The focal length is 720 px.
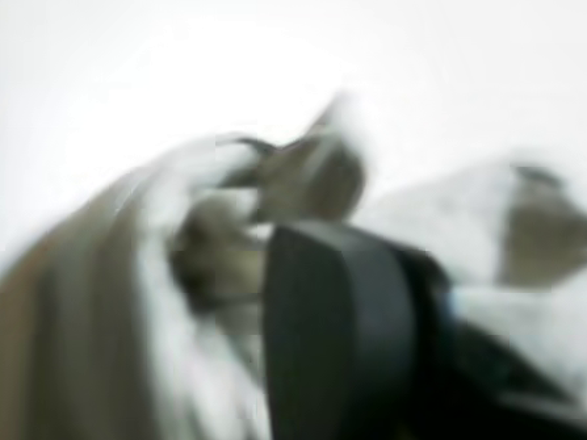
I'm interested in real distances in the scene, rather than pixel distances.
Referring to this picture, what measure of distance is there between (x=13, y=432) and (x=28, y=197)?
82mm

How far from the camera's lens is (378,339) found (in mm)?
83

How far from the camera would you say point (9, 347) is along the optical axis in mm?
218

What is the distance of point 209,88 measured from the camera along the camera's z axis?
296 millimetres

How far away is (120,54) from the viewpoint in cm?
27.8

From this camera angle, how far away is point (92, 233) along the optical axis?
0.231 metres

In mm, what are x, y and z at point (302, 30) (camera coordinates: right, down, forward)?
(1, -81, 333)

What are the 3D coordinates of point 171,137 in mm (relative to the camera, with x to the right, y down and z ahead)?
(-47, -32, 280)

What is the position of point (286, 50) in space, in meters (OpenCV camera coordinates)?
(-0.005, -0.071, 0.325)

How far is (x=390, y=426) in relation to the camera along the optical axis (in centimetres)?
8.6

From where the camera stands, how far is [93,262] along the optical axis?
22.1 cm

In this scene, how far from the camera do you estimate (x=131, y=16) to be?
0.287 metres

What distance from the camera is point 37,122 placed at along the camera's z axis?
25.0 cm

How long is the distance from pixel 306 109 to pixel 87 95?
9.8 centimetres

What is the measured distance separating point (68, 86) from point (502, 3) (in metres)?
0.240
